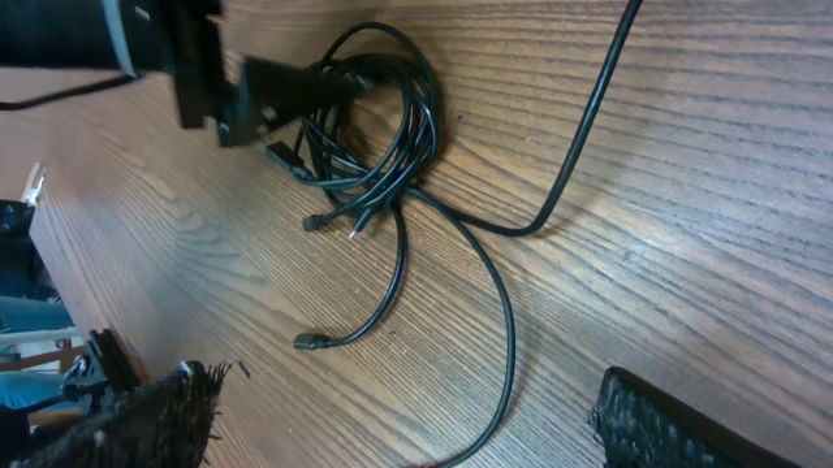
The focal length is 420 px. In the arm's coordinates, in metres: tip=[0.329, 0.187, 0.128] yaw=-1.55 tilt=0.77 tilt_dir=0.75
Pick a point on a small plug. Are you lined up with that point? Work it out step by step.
Small plug: pixel (307, 339)
Going straight down, the gripper lands at: (566, 330)
Gap right in the picture ≈ -0.184 m
Gap up in the picture ≈ -0.019 m
Picture right, in the arm's axes = (cos(yaw), sin(yaw)) = (cos(-1.55), sin(-1.55)) = (0.021, -1.000)
Picture up, in the arm's axes = (-sin(yaw), cos(yaw)) = (1.000, 0.021)
Move = gap right · picture right + gap up · picture up = -0.184 · (0.021, -1.000) + (-0.019) · (1.000, 0.021) = (-0.023, 0.184) m
Goal = tip + move = (0.329, 0.187) + (-0.023, 0.184) = (0.306, 0.371) m
Length of the move = √((-0.023)² + 0.184²) = 0.185 m
Lined up (within 0.02 m)? 0.185 ≥ 0.02, so no
